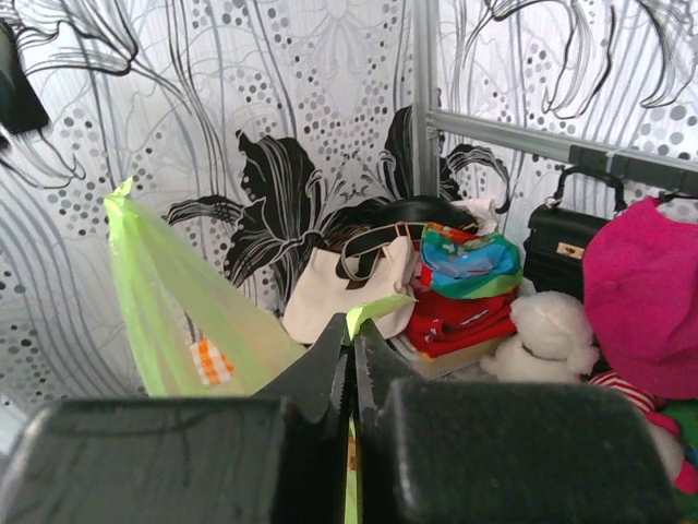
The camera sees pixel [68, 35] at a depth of 58.8 centimeters.
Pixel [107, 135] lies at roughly 66.3 centimeters from the camera.
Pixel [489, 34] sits 72.5 centimeters from the camera.
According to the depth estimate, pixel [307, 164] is 86.2 centimeters from the camera.
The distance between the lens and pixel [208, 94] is 71.2 centimeters.
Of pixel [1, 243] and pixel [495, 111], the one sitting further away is pixel [495, 111].
